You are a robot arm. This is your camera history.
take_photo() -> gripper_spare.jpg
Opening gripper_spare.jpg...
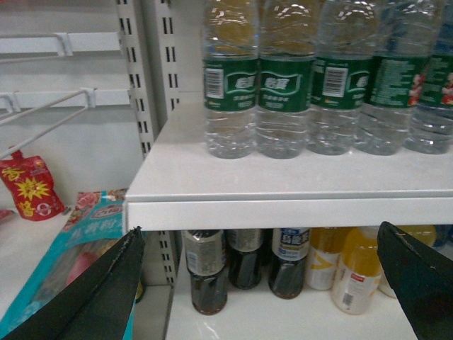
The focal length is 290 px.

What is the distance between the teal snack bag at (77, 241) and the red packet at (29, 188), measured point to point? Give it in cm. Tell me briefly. Estimated: 19.3 cm.
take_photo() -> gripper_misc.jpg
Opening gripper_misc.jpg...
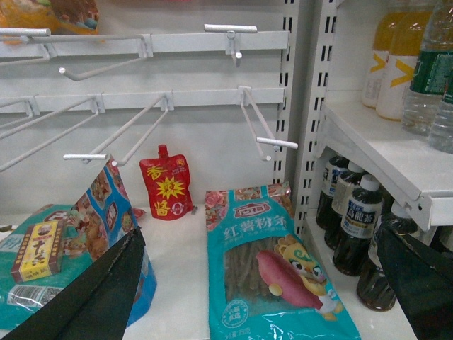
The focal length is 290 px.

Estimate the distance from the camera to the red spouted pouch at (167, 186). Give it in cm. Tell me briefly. 60.6 cm, roughly.
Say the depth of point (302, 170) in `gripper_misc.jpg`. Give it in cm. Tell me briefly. About 67.5 cm from the camera.
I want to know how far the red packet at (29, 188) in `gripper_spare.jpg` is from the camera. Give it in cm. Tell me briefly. 60.4 cm.
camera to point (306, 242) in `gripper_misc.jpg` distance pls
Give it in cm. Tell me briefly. Point (306, 242) in `gripper_misc.jpg` sits about 72.0 cm away.
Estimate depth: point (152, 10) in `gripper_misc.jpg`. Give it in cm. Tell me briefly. 47.7 cm or so.
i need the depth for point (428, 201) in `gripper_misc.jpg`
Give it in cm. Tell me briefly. About 28.2 cm.
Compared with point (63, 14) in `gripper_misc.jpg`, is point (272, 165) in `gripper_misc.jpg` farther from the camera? Yep.
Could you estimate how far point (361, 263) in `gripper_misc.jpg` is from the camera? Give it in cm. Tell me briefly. Roughly 53.7 cm.
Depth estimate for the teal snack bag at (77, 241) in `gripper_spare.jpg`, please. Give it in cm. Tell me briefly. Estimated at 52.5 cm.
